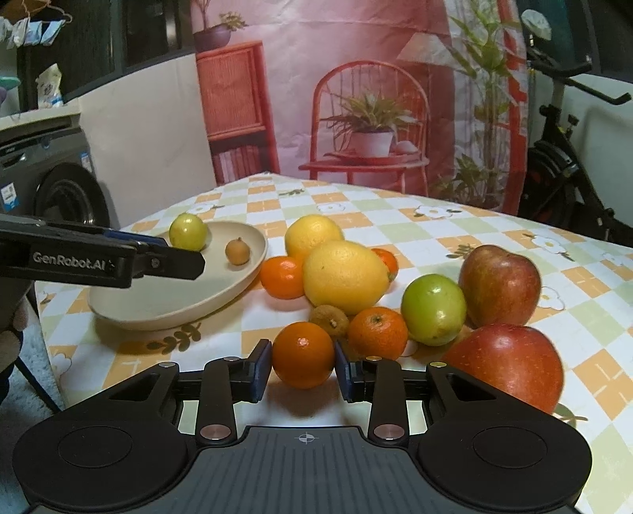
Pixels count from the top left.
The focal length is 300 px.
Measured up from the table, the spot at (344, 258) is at 0.049 meters.
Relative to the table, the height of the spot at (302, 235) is 0.043 meters.
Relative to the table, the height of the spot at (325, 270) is 0.044 meters.
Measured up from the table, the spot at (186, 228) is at 0.040 meters.
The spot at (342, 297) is 0.029 meters above the table.
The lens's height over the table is 0.148 meters.
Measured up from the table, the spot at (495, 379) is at 0.054 meters.
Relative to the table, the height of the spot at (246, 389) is 0.068 meters.
